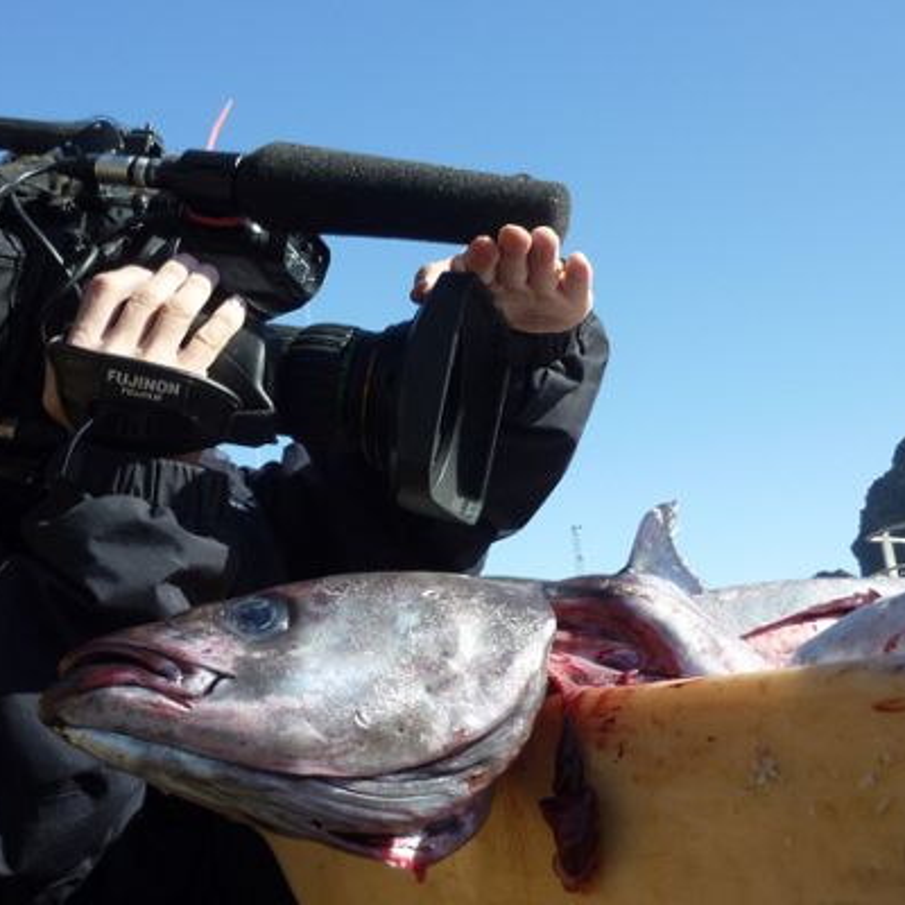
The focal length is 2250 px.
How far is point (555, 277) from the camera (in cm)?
137.5
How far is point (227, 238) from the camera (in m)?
1.500
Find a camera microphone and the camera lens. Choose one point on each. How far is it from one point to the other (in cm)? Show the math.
Camera microphone: at (345, 193), depth ≈ 149.7 cm
Camera lens: at (338, 385), depth ≈ 144.5 cm
Gap across the image ≈ 13.0 cm
Depth gap = 149.7 - 144.5 = 5.2 cm
Distance = √(gap across the image² + depth gap²) = √(13.0² + 5.2²) = 14.0 cm
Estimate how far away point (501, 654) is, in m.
1.081
